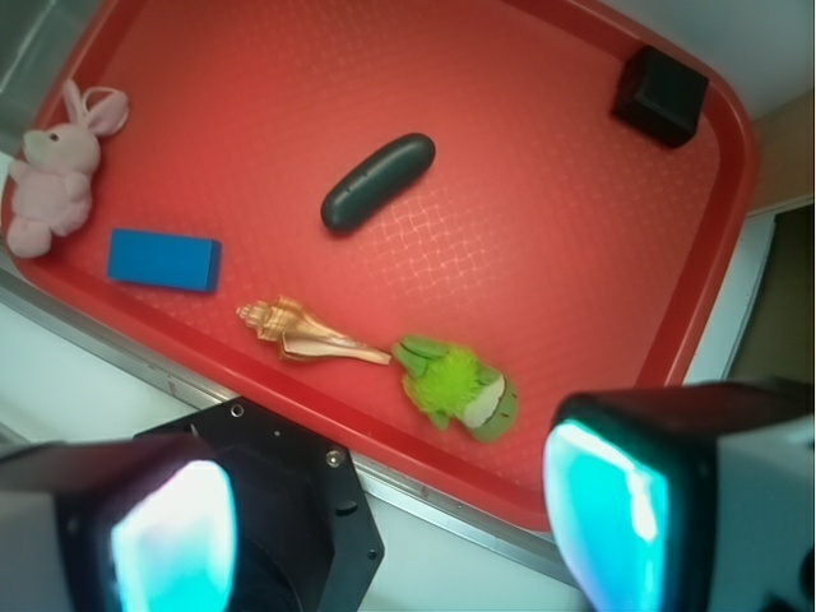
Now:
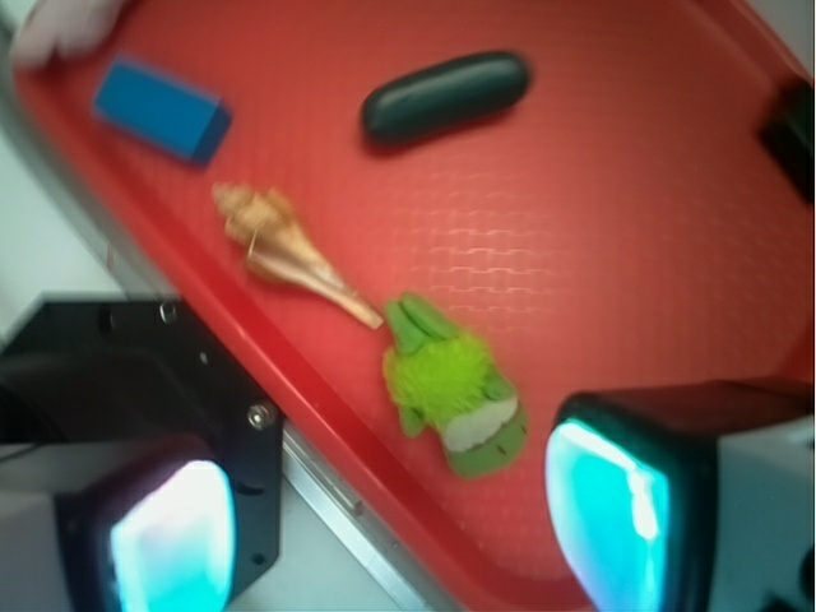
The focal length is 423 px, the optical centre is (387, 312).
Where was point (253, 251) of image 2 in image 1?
[286, 346]
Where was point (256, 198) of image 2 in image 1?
[275, 308]
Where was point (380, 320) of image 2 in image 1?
[389, 357]
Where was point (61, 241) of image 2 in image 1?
[120, 386]
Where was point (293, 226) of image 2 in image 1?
[306, 316]
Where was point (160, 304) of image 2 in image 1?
[228, 408]
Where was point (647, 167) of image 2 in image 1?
[535, 175]
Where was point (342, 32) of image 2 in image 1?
[278, 151]
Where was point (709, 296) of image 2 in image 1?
[610, 251]
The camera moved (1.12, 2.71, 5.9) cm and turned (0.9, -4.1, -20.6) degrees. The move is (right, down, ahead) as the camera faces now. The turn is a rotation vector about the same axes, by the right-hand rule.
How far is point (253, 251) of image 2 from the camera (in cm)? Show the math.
Match in image 1: (286, 346)
Lens distortion: small
Without the rotation = (286, 346) rotated by (-0.9, 4.1, 20.6) degrees = (310, 320)
Disparity in y = 320 - 251 = 69 px
Pixels from centre = 320 - 312 = 8 px
Depth = (focal length * move down - pixels from centre * move ahead) / disparity = (423 * 2.71 - 8 * 5.9) / 69 = (1146.33 - 47.2) / 69 = 1099.13 / 69 = 15.9 cm
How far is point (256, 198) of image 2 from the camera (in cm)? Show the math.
Match in image 1: (275, 308)
Lens distortion: small
Without the rotation = (275, 308) rotated by (-0.9, 4.1, 20.6) degrees = (313, 281)
Disparity in y = 281 - 198 = 83 px
Pixels from centre = 281 - 312 = -31 px
Depth = (focal length * move down - pixels from centre * move ahead) / disparity = (423 * 2.71 - (-31) * 5.9) / 83 = (1146.33 - (-182.9)) / 83 = 1329.23 / 83 = 16.0 cm
